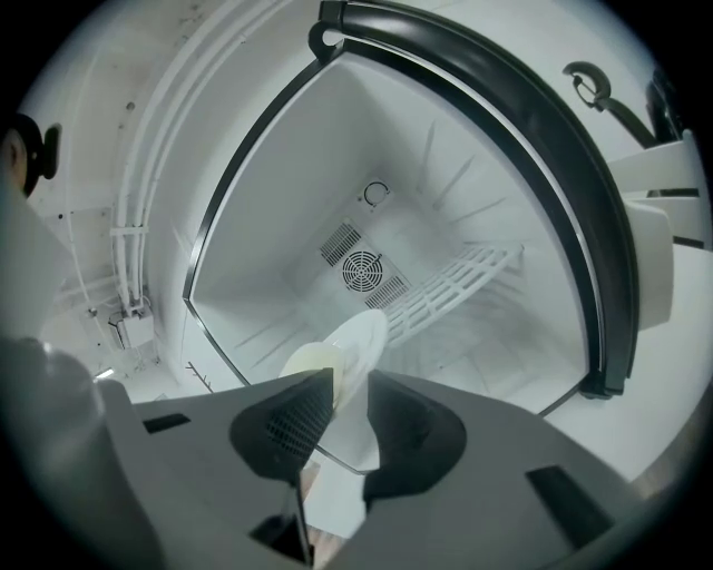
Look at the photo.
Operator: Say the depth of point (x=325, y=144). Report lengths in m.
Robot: 0.165
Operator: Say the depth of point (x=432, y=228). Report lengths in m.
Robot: 0.277
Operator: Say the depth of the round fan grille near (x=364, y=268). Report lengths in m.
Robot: 0.324
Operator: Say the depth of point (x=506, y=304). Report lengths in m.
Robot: 0.241
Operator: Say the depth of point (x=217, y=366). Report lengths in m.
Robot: 1.353
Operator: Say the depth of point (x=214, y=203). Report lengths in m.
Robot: 0.144
